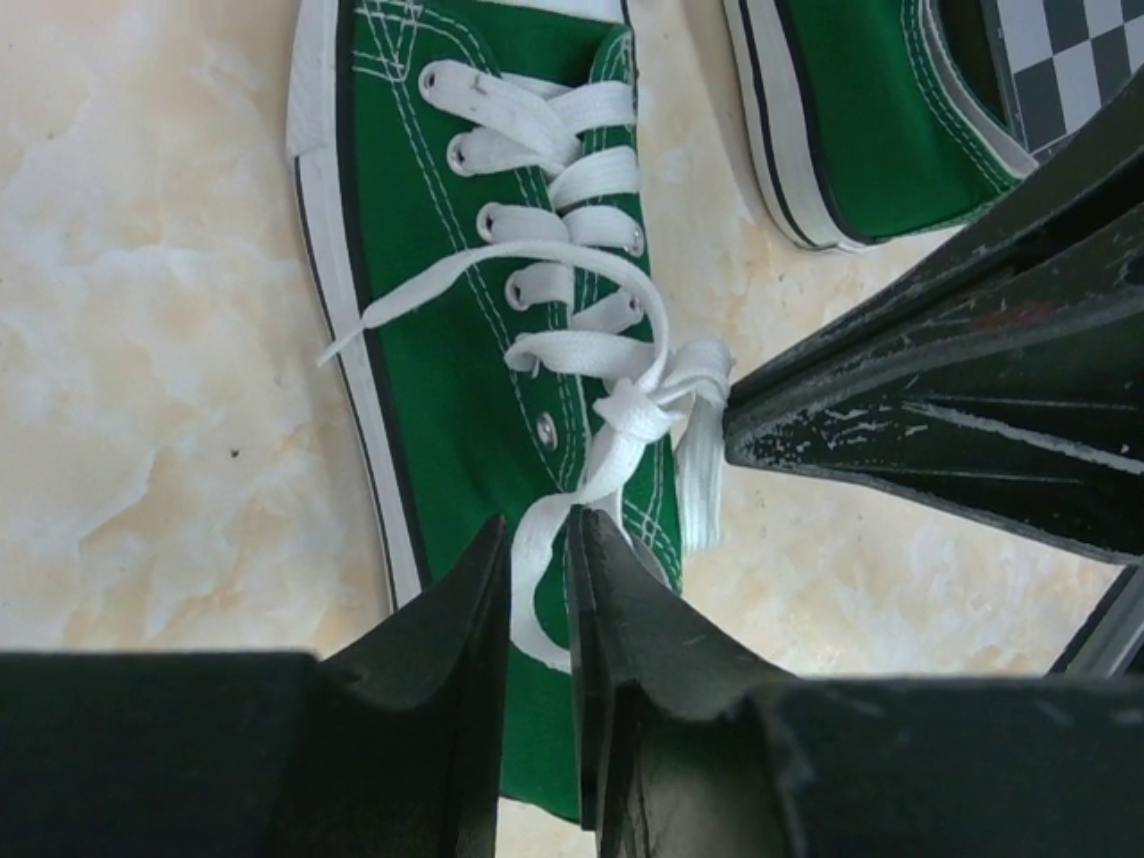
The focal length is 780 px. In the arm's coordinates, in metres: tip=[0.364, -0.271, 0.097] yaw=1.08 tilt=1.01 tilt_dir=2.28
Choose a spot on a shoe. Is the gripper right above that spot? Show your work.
Shoe: pixel (885, 159)
Going straight down, the gripper lands at: (455, 514)
Error right in the image ≈ 0.139 m
Error up in the image ≈ 0.111 m
Image right, in the arm's axes = (cos(yaw), sin(yaw)) = (cos(1.08), sin(1.08)) = (0.471, 0.882)
Image up, in the arm's axes = (-sin(yaw), cos(yaw)) = (-0.882, 0.471)
Move = error right · image right + error up · image up = 0.139 · (0.471, 0.882) + 0.111 · (-0.882, 0.471) = (-0.032, 0.175) m
Target = tip + move = (0.364, -0.271) + (-0.032, 0.175) = (0.332, -0.096) m
Length of the move = √((-0.032)² + 0.175²) = 0.178 m
Lined up (within 0.02 m)? 0.178 ≥ 0.02, so no
